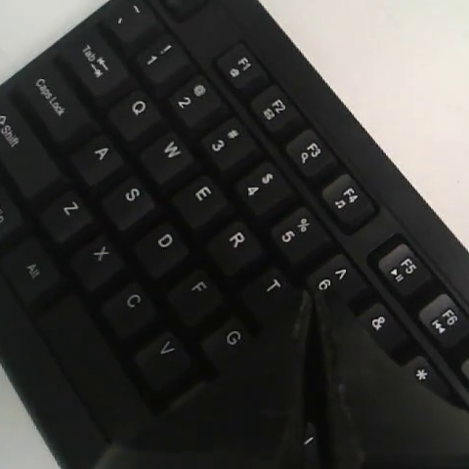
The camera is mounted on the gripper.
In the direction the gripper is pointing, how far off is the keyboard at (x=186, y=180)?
5.4 cm
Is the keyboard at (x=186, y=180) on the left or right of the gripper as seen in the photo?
left
